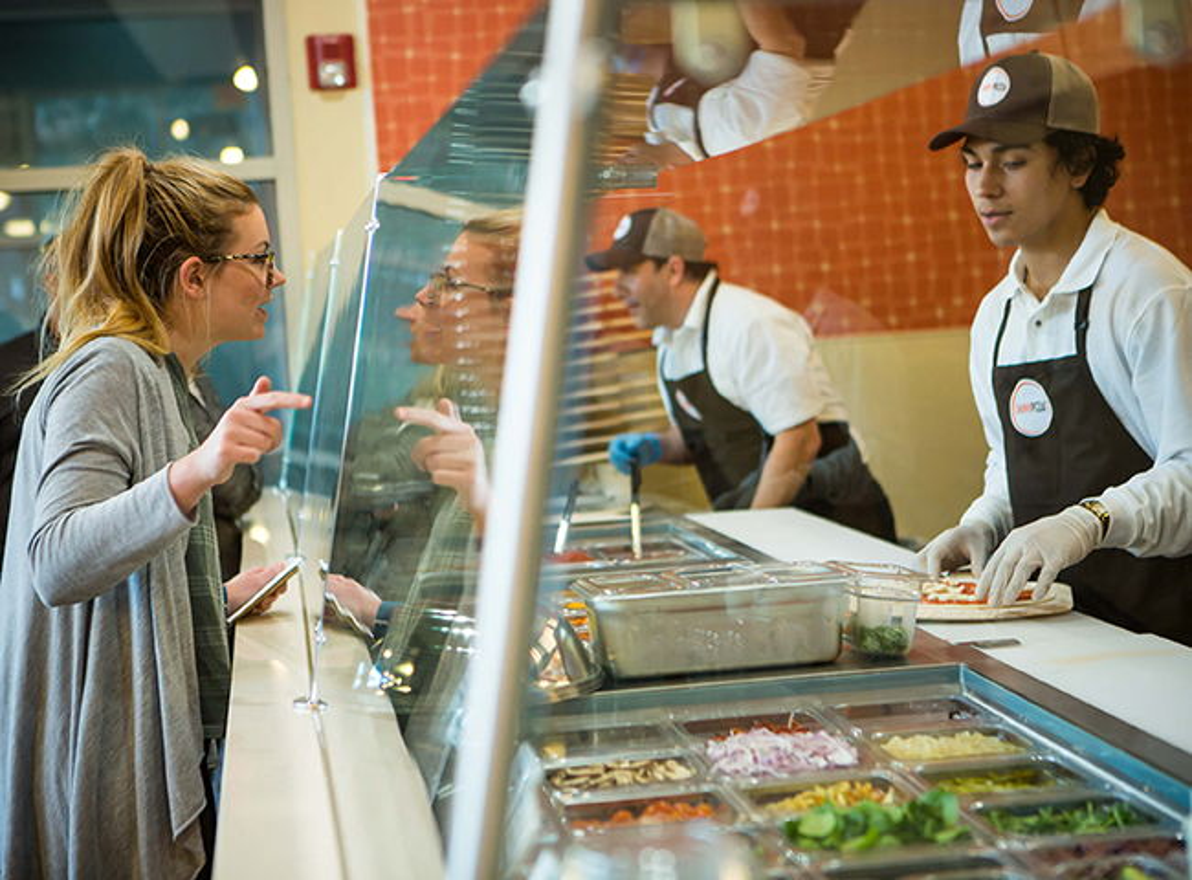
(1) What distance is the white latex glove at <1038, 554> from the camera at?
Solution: 2.38m.
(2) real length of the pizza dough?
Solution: Around 0.24m long.
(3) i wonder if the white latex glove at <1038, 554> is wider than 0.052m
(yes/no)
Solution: Yes.
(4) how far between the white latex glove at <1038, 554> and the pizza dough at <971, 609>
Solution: Around 0.14m.
